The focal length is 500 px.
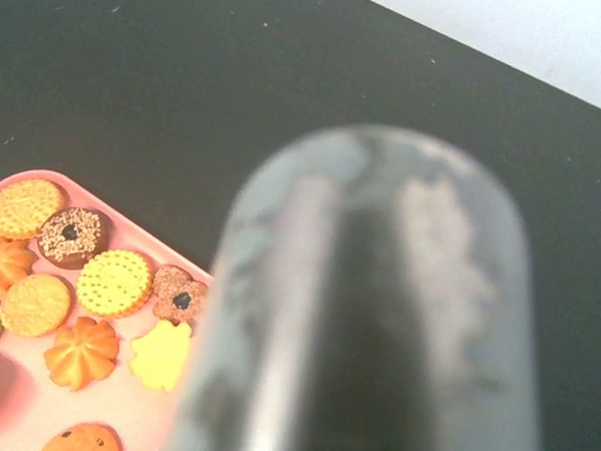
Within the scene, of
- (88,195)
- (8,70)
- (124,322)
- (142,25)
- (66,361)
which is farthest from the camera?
(142,25)

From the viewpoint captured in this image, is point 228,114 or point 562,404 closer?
point 562,404

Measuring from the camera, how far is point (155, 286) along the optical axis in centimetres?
32.6

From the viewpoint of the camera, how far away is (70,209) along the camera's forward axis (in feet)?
1.136

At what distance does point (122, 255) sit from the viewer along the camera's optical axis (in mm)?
336

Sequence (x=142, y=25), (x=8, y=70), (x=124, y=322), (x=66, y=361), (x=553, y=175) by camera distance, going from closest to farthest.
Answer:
(x=66, y=361) → (x=124, y=322) → (x=553, y=175) → (x=8, y=70) → (x=142, y=25)

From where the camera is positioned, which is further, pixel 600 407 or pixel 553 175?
pixel 553 175

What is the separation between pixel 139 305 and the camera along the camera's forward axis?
0.322 m

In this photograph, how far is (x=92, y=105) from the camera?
430mm

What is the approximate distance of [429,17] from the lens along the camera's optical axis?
21.23 inches

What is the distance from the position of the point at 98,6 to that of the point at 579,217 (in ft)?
1.629

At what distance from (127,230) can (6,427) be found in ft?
0.449

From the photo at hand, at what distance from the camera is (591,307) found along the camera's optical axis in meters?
0.351

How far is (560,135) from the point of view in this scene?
17.61 inches

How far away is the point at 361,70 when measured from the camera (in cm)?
47.8

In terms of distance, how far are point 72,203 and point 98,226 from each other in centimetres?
4.3

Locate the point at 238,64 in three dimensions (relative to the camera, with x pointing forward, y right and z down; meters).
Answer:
(0.471, -0.059, -0.153)

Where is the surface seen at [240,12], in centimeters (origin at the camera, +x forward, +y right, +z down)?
(51.7, -6.2, -22.3)

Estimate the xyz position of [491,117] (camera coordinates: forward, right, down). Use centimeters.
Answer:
(45.4, 17.7, -10.0)

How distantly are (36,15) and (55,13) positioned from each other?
0.72 inches

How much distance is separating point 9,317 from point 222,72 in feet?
0.893

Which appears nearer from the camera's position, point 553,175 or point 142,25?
point 553,175

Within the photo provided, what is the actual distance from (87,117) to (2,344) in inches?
7.81
